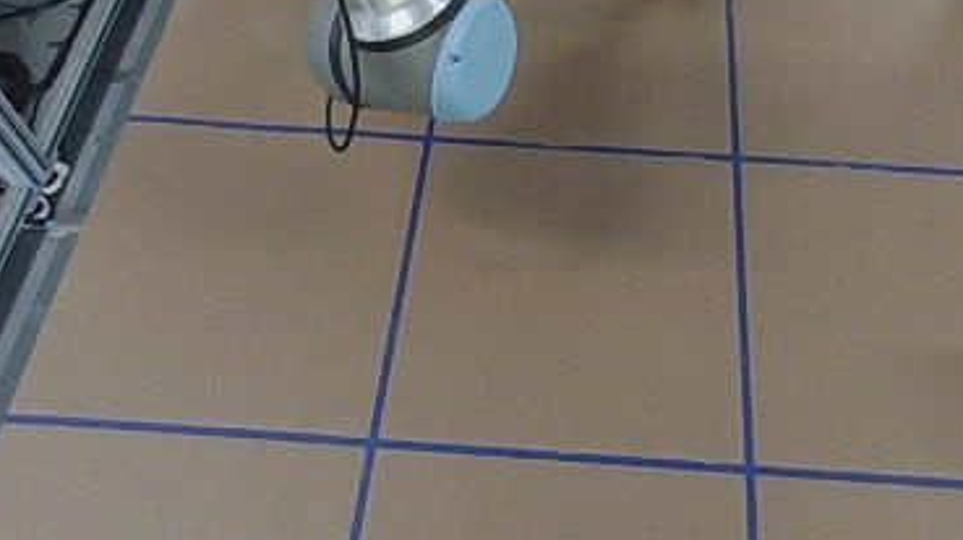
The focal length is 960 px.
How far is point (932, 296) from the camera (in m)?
1.127
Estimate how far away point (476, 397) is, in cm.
105.6
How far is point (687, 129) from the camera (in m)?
1.270
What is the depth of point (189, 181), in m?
1.219
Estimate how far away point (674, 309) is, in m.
1.118
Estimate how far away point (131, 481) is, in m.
1.002
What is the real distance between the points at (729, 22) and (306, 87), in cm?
60.0
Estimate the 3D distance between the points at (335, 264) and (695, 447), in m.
0.467
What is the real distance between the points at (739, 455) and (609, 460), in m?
0.139
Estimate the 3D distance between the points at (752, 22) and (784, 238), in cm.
36.4
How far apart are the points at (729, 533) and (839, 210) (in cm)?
42.8
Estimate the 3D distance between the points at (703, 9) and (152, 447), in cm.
91.1
